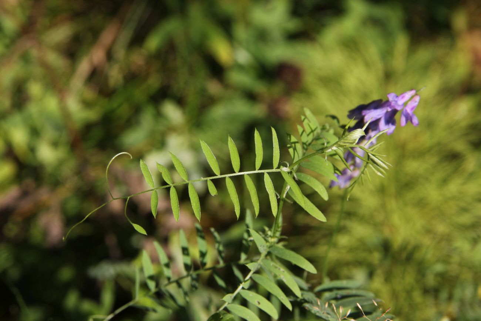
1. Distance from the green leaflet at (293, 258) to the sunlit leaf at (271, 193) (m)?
approx. 0.031m
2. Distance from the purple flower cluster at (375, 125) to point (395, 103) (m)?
approx. 0.013m
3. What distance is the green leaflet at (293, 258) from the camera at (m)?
approx. 0.255m
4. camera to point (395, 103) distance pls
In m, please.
approx. 0.254m
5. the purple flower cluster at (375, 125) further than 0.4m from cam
no
